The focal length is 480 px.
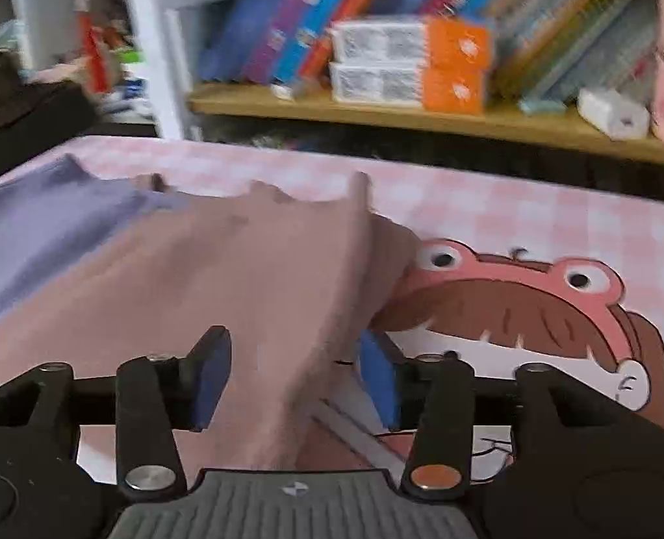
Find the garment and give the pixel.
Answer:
(153, 263)

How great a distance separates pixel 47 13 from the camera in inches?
26.56

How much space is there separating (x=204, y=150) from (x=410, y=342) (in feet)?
1.113

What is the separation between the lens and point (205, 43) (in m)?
0.535

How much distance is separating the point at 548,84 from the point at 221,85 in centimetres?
37.8

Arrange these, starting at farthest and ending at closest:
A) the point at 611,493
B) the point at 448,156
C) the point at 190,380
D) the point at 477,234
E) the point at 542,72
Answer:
the point at 448,156
the point at 542,72
the point at 477,234
the point at 190,380
the point at 611,493

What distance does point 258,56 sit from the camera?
51.7 centimetres

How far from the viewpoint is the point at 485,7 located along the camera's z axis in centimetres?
37.8

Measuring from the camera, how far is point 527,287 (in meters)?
0.261

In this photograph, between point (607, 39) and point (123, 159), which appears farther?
point (123, 159)

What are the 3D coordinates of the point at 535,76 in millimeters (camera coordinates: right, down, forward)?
(190, -170, 390)

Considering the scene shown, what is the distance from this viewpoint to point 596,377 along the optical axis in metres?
0.201

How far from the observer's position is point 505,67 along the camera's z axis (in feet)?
1.298

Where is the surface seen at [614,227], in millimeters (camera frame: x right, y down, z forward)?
(199, -24, 300)

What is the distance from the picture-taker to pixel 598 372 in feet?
0.667

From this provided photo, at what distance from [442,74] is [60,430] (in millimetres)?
397

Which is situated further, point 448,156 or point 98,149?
point 98,149
